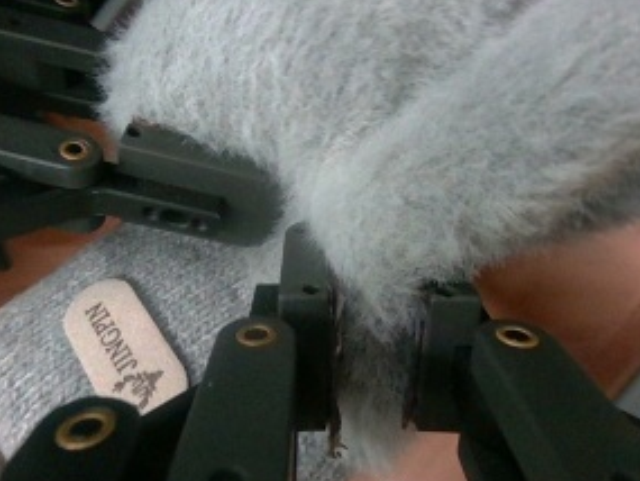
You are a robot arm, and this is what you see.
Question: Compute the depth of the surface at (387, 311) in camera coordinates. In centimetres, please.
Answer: approx. 8.2 cm

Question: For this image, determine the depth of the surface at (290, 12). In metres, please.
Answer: approx. 0.095 m

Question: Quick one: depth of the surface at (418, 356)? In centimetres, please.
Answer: approx. 8.0 cm

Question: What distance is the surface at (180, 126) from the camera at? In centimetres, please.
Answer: approx. 10.0 cm

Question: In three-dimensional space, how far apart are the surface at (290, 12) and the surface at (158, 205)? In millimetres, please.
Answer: approx. 47 mm

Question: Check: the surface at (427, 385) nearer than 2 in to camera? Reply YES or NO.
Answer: NO

